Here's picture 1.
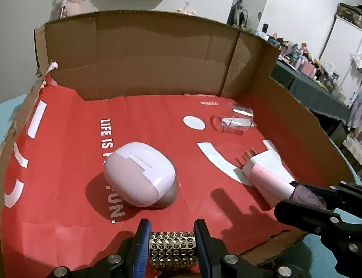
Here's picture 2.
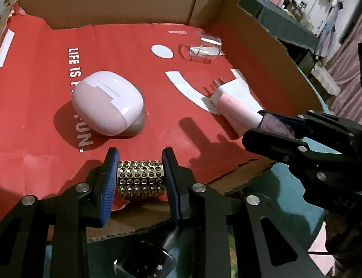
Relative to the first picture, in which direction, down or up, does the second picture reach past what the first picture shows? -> down
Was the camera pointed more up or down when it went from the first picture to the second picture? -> down
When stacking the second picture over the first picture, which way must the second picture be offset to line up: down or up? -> down
